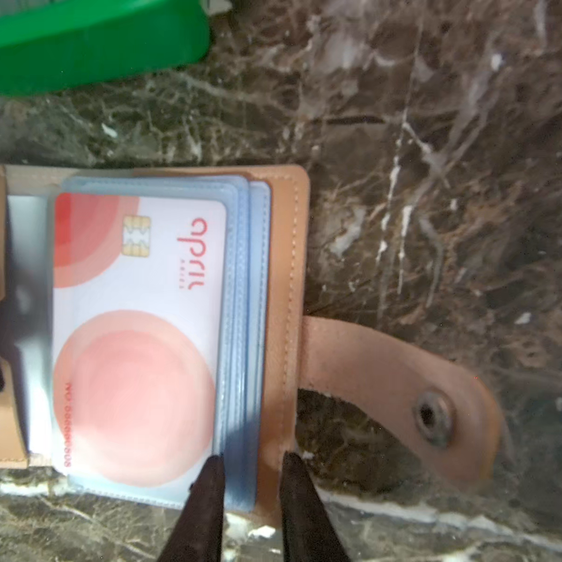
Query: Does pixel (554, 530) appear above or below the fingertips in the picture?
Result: Below.
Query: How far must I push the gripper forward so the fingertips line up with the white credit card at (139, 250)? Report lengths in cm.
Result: 1.8 cm.
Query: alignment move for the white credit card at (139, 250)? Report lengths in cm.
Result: Left by 3.1 cm, up by 5.8 cm.
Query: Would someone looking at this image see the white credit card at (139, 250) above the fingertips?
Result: Yes.
